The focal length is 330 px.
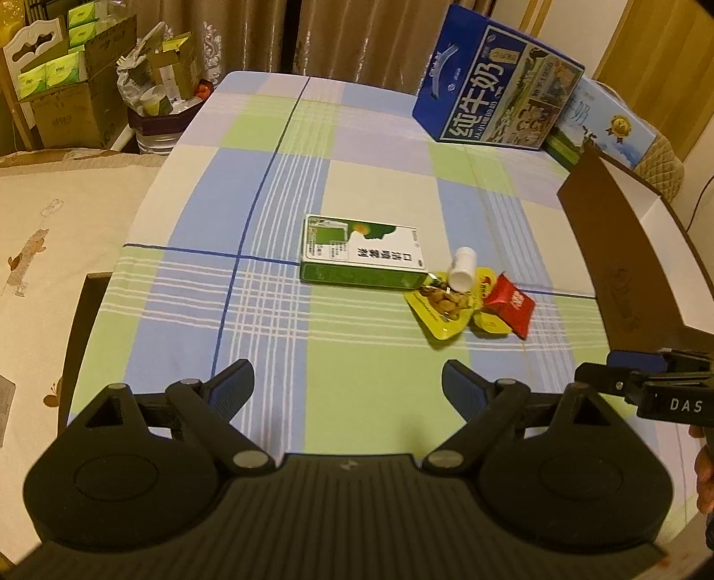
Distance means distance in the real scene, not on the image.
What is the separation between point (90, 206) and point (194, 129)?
0.483 meters

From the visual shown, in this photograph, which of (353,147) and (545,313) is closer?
(545,313)

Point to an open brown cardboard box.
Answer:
(625,277)

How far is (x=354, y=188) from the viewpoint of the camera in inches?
15.27

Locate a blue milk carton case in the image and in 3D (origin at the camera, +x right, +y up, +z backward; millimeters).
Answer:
(496, 107), at (244, 292, -460)

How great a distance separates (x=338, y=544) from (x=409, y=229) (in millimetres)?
302

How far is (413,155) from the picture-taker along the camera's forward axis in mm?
455

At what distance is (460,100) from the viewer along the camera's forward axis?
434 mm

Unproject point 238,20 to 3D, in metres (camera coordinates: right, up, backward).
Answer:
(-0.488, 1.161, -1.073)

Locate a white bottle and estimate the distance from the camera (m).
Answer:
[462, 268], 0.309 m

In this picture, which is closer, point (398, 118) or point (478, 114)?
point (478, 114)

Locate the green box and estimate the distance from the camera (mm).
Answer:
(363, 250), 295 mm

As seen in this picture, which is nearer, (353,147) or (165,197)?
(165,197)

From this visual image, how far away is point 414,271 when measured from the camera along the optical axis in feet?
0.967

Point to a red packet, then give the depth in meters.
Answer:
[510, 305], 0.307 meters

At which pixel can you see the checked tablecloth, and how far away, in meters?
(268, 312), 0.277 meters

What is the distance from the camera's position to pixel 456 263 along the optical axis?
12.48 inches

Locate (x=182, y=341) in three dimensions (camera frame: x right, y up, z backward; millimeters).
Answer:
(-136, -47, -245)

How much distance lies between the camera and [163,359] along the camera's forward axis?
233 millimetres

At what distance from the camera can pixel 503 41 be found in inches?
13.60

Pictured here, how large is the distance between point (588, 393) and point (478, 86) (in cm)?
49.2

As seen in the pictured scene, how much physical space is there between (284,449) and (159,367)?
0.383 feet

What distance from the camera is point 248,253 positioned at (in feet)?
1.010
